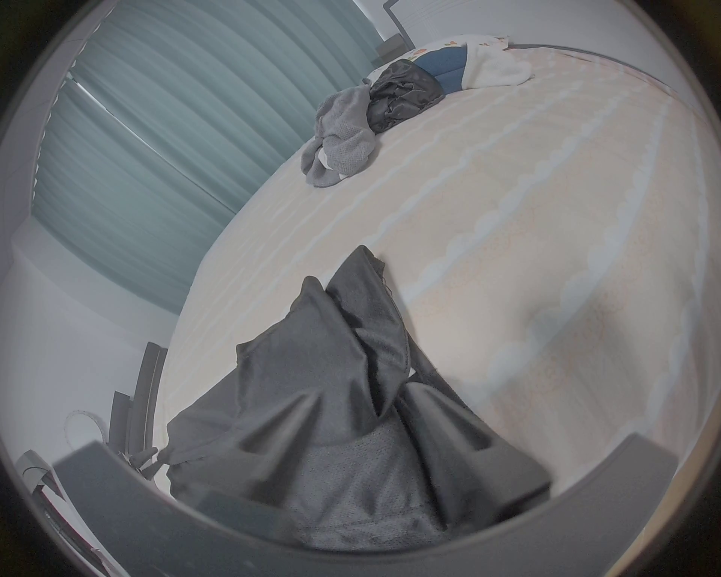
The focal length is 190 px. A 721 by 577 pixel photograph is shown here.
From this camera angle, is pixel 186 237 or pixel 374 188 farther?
pixel 186 237

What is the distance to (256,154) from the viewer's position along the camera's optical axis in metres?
1.125

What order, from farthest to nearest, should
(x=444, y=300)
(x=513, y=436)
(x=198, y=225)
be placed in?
1. (x=198, y=225)
2. (x=444, y=300)
3. (x=513, y=436)

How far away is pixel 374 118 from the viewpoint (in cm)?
31.0

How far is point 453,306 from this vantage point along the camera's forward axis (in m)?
0.114

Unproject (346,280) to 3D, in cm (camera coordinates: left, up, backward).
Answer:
(1.0, 0.6, -14.7)

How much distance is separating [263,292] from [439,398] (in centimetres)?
27.2

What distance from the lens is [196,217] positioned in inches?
49.31

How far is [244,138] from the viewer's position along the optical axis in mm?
1014

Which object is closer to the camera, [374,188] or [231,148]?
[374,188]

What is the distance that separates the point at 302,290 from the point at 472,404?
0.153m

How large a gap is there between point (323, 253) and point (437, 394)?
0.190 m

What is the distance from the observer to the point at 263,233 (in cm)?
42.1

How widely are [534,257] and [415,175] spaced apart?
154 mm

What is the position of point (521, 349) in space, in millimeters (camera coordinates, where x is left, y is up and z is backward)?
(-83, -31, -80)

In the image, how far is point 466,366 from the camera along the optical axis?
0.308 ft

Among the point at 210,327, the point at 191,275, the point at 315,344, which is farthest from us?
the point at 191,275

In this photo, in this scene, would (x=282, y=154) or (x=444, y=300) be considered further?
(x=282, y=154)

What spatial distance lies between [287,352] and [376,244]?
0.124 metres

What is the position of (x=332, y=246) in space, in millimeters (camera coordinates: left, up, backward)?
(32, 48, -219)

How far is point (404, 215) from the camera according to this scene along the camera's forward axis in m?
0.175

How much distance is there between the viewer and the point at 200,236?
137.3cm

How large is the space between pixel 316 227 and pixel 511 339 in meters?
0.258
